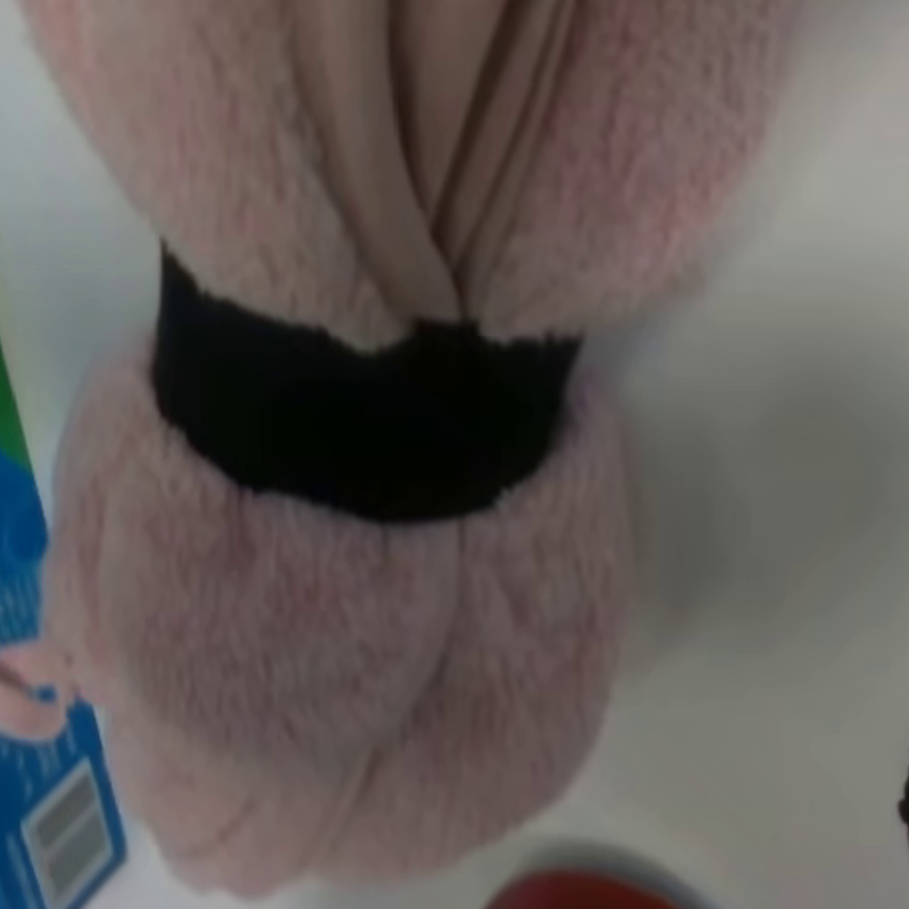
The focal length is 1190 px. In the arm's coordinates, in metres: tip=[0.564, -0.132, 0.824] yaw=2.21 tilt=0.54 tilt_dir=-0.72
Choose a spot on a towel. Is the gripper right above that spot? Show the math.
Towel: pixel (359, 629)
Where the gripper would land: (723, 381)
Gap right in the image ≈ -0.024 m
Gap up in the image ≈ -0.011 m
Image right, in the arm's axes = (cos(yaw), sin(yaw)) = (cos(2.21), sin(2.21)) = (-0.597, 0.803)
Image up, in the arm's axes = (-sin(yaw), cos(yaw)) = (-0.803, -0.597)
Move = gap right · image right + gap up · image up = -0.024 · (-0.597, 0.803) + (-0.011) · (-0.803, -0.597) = (0.023, -0.013) m
Target = tip + move = (0.564, -0.132) + (0.023, -0.013) = (0.587, -0.145) m
Distance to move = √(0.023² + (-0.013)²) = 0.026 m
Lined up (within 0.02 m)? 0.026 ≥ 0.02, so no
